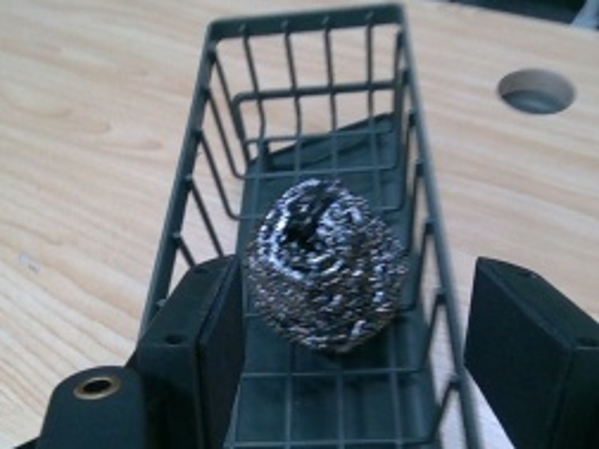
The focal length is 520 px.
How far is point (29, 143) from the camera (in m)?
0.367
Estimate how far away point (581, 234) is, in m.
0.275
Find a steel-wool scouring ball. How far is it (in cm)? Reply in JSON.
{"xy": [324, 250], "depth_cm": 16.2}
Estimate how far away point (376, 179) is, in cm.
27.6
